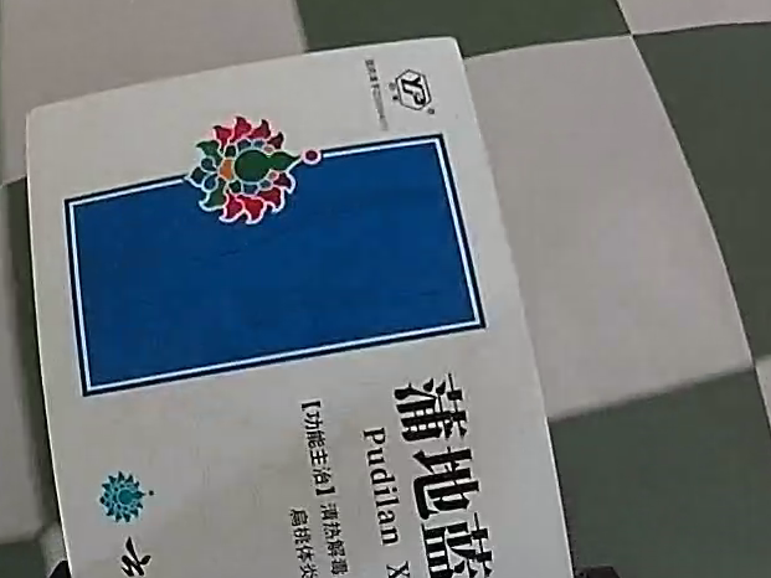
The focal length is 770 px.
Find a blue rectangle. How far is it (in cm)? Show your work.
Position in the image: (278, 278)
Edge pixels: (73, 297), (463, 228)
Size in pixels = √((463 − 73)² + (297 − 228)²) = 396 px
Actual size ≈ 5.9 cm
Distance = focal length × actual size / size in pixels = 770 × 5.9 / 396 = 11.5 cm
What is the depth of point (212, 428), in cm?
10.6
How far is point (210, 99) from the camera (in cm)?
11.6
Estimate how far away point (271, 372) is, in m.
0.11
